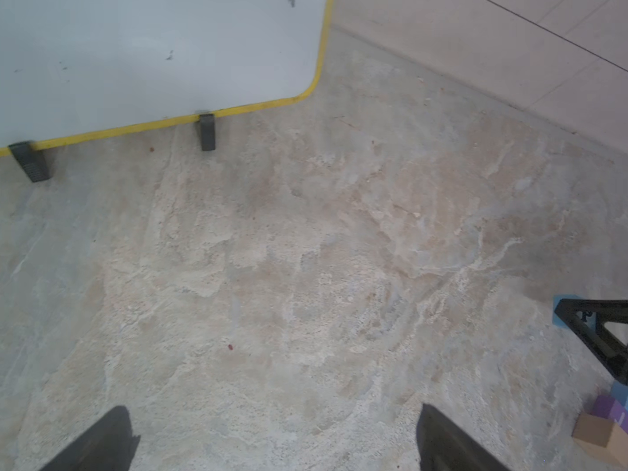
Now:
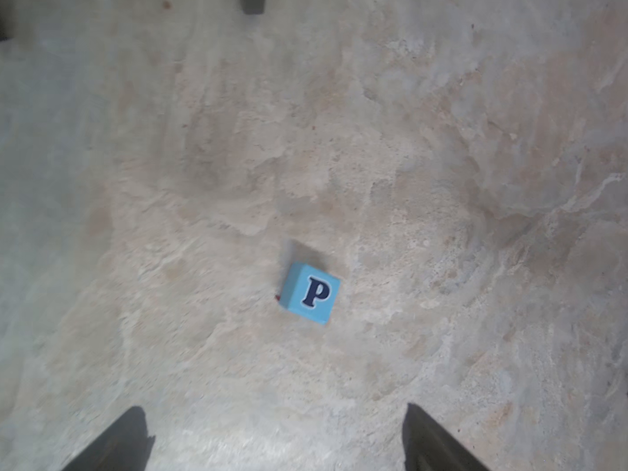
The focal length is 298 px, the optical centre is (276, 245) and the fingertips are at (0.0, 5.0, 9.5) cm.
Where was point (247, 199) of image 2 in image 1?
[204, 270]
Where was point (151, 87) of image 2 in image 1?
[138, 200]
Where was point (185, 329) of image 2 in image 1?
[153, 370]
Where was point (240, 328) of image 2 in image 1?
[197, 369]
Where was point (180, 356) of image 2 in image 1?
[148, 392]
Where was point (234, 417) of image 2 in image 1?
[190, 445]
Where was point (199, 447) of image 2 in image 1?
out of view
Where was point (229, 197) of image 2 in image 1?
[190, 269]
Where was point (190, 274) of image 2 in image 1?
[159, 327]
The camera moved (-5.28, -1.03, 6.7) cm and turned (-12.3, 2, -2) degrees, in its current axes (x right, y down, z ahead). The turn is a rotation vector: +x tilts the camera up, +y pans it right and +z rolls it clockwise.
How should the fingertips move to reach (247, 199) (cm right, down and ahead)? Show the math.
Same point in image 1: (204, 270)
Lens distortion: small
Corrected for the turn = (204, 270) rotated by (12.3, -2, 2) degrees = (193, 203)
Shift in x = 193 - 247 = -54 px
Pixels from centre = 193 - 276 = -83 px
Depth = (focal length * move right - pixels from centre * move ahead) / shift = (298 * (-5.28) - (-83) * 6.7) / (-54) = (-1573.44 - (-556.1)) / (-54) = -1017.34 / (-54) = 18.8 cm
Right of the camera: about -1.8 cm
Down from the camera: about -2.7 cm
From the fingertips = (right, down, depth) - fingertips = (-1.8, -2.7, 18.8) - (0.0, 5.0, 9.5) = (-1.8, -7.7, 9.3) cm
Between the fingers? no
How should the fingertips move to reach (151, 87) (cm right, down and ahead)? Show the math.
Same point in image 1: (138, 200)
Lens distortion: small, but non-square pixels can throw off triangulation
Estimated depth: about 16.7 cm
Right of the camera: about -7.0 cm
Down from the camera: about -8.3 cm
From the fingertips = (right, down, depth) - fingertips = (-7.0, -8.3, 16.7) - (0.0, 5.0, 9.5) = (-7.0, -13.3, 7.2) cm
Between the fingers? no
